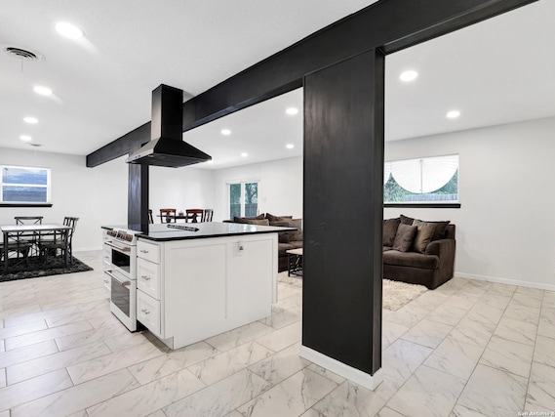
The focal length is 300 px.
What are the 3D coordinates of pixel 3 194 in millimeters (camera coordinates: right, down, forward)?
(-6051, -302, 6778)

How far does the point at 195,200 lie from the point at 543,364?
359 inches

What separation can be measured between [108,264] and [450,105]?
4.43m

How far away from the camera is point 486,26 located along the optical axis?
2.02 meters

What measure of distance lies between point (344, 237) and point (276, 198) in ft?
19.7

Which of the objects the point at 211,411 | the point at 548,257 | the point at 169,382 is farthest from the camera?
the point at 548,257

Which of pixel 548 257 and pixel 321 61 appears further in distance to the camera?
pixel 548 257

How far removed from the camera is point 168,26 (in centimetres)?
214

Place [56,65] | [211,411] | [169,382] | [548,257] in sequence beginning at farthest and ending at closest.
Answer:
[548,257] → [56,65] → [169,382] → [211,411]

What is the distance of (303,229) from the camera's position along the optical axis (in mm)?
2250

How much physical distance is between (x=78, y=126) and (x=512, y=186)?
22.3 feet

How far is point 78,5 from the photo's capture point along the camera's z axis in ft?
6.27

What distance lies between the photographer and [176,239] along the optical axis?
2.35 meters

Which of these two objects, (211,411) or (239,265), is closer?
(211,411)

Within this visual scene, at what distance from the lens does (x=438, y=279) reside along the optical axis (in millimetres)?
4131

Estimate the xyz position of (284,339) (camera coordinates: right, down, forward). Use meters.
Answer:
(0.06, 1.13, 2.55)

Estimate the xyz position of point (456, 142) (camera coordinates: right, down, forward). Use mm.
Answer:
(2976, -1098, 4777)

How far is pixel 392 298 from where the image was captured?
362 cm

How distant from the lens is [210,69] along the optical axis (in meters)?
2.79

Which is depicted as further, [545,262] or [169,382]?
[545,262]

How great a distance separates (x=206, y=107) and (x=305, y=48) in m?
1.44

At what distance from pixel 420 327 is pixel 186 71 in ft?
10.9

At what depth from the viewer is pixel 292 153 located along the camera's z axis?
711 cm
